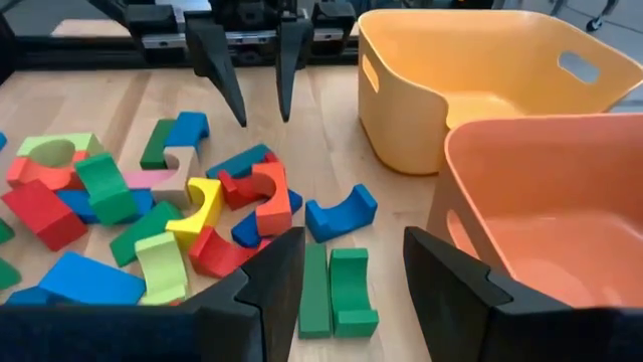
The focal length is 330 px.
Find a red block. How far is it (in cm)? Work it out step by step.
Location: (45, 214)
Opposite edges: (17, 186), (71, 240)
Apparent span = √((71 - 17)² + (240 - 186)²) = 76 px
Actual span ≈ 6.7 cm
Depth = focal length × actual span / apparent span = 330 × 6.7 / 76 = 29.1 cm
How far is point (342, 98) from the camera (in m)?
0.47
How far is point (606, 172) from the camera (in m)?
0.30
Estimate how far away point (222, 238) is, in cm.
29.6
